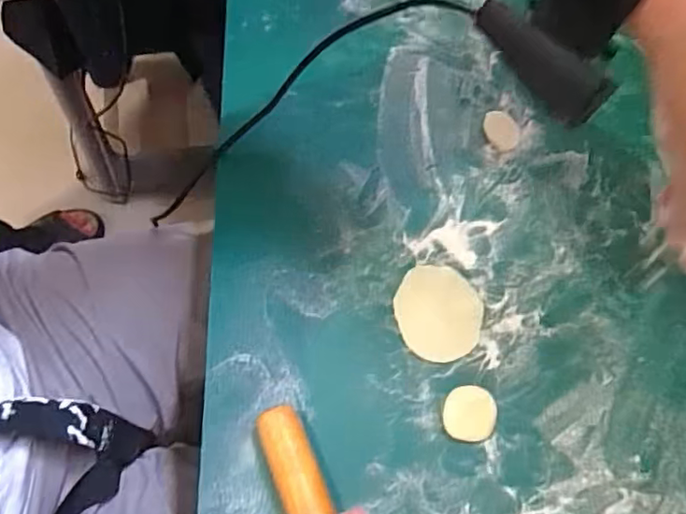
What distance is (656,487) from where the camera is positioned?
14.43 inches

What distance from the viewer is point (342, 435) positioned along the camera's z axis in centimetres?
38.1

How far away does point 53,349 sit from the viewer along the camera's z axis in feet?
1.609

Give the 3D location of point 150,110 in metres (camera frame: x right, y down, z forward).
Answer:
(-0.457, -0.348, 1.382)

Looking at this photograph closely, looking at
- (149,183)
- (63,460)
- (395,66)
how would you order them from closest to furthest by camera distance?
(63,460) → (395,66) → (149,183)

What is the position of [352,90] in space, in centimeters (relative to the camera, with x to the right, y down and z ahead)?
(0.8, -14.0, 48.8)

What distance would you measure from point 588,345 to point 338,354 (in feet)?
0.568

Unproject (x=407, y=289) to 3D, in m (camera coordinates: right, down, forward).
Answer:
(0.047, 0.023, 0.417)

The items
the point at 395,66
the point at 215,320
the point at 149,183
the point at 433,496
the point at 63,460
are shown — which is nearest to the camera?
the point at 433,496

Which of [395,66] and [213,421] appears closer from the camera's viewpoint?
[213,421]

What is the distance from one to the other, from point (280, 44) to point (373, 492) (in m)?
0.375

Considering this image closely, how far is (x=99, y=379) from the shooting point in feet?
1.637

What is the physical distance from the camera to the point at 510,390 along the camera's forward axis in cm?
39.0

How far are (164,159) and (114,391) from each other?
28.98 inches

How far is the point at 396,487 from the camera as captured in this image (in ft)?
1.205

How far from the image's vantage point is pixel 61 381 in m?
0.484

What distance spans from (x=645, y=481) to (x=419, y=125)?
0.303 m

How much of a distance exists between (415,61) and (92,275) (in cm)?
34.6

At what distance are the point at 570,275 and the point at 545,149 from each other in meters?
0.109

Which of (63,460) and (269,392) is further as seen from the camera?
(63,460)

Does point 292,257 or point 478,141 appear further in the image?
point 478,141

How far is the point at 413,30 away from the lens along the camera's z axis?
51.6cm

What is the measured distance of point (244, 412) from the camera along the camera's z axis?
1.266 feet
